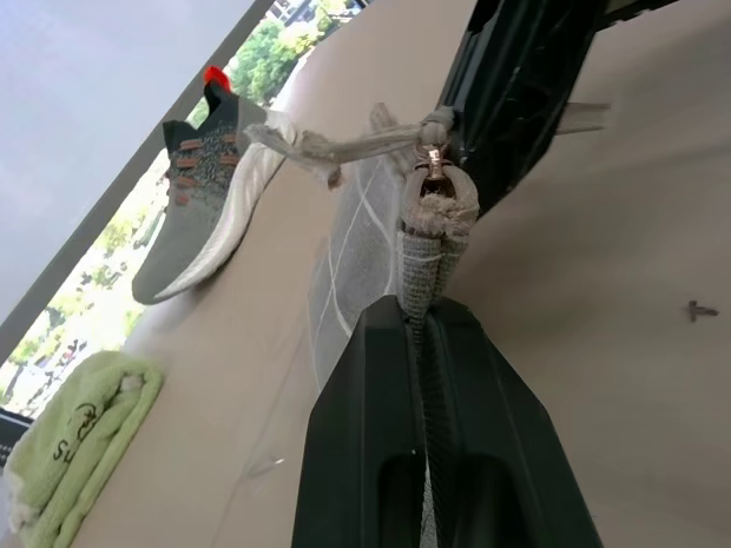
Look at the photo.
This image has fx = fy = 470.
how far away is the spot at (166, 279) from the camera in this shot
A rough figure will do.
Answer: 0.39 m
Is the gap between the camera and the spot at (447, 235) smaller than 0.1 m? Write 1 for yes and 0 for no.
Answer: 1
